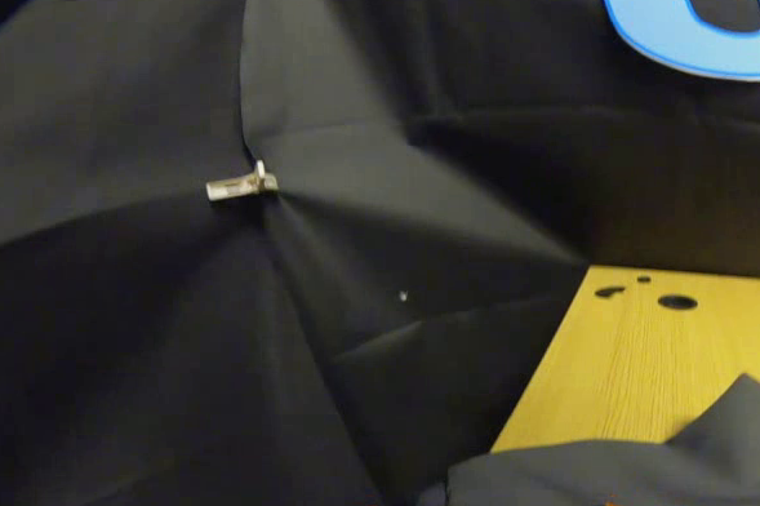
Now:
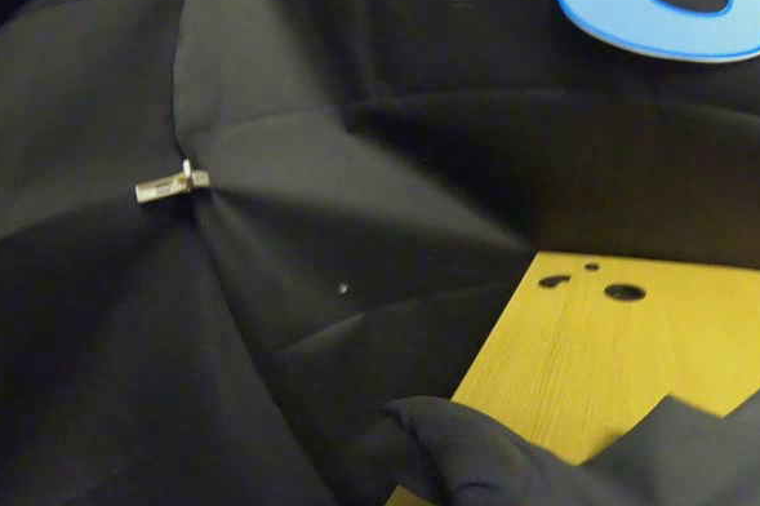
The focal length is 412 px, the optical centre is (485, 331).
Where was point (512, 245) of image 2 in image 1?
[567, 258]
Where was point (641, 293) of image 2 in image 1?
[693, 303]
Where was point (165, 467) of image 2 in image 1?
[216, 464]
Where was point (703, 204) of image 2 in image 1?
[749, 218]
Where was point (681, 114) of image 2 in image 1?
[727, 131]
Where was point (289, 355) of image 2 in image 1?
[349, 359]
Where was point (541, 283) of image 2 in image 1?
[597, 294]
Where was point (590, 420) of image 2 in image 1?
[658, 414]
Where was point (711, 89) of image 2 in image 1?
[754, 106]
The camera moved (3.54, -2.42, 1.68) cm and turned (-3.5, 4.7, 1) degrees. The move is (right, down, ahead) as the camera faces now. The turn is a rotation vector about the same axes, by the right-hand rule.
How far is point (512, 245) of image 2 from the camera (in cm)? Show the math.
Match in image 1: (567, 258)
Lens distortion: too large to triangulate
Depth ~ 62.9 cm
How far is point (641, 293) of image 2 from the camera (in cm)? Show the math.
Match in image 1: (693, 303)
Lens distortion: too large to triangulate
Depth ~ 51.4 cm
